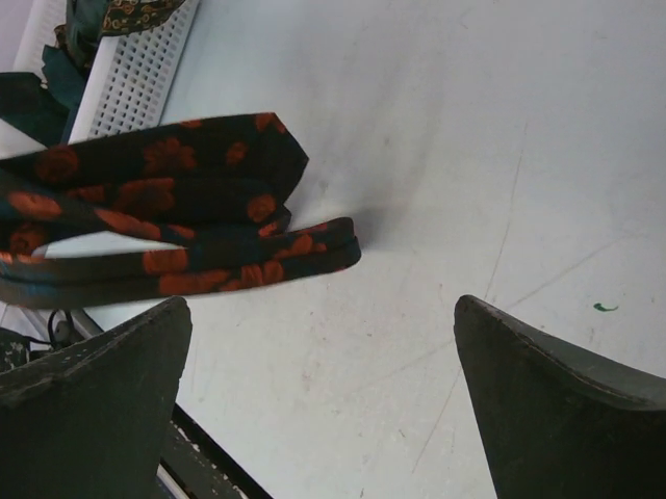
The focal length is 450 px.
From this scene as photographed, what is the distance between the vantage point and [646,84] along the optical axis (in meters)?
0.278

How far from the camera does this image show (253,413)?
0.411m

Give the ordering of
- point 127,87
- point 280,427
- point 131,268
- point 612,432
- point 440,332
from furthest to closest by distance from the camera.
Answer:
point 127,87 → point 280,427 → point 440,332 → point 131,268 → point 612,432

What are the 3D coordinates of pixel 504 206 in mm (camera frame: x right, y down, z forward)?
(119, -30, 315)

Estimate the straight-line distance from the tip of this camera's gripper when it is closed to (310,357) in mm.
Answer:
248

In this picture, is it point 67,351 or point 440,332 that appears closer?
point 67,351

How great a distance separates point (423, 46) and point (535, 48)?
0.300 feet

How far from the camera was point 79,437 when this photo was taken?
0.081 metres

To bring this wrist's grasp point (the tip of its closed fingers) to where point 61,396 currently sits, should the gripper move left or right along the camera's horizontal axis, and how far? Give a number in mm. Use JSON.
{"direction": "left", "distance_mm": 43}

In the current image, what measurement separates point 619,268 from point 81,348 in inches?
11.22

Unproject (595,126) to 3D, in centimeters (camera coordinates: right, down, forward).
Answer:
(16.9, -7.9, 29.0)

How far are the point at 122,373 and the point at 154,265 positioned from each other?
0.146m

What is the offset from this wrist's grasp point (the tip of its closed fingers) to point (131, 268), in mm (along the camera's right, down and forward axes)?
(-100, -8, 80)

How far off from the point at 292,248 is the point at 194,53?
41.1 centimetres

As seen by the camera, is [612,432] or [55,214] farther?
[55,214]

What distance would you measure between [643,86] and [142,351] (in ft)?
1.049

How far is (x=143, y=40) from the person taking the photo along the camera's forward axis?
0.511 metres

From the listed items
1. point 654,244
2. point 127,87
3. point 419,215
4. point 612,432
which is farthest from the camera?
point 127,87

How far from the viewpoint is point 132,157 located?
260mm

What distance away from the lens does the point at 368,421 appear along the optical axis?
0.344 metres

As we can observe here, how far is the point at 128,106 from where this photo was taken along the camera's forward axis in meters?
0.523

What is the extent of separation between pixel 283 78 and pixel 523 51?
0.781ft

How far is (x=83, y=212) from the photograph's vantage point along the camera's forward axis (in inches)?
8.68

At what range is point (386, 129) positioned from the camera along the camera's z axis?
38.1cm

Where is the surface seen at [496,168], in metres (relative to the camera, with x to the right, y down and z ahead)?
(0.117, -0.058, 0.322)

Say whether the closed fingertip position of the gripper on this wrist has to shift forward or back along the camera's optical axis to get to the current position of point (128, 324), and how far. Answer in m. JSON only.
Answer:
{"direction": "back", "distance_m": 0.034}
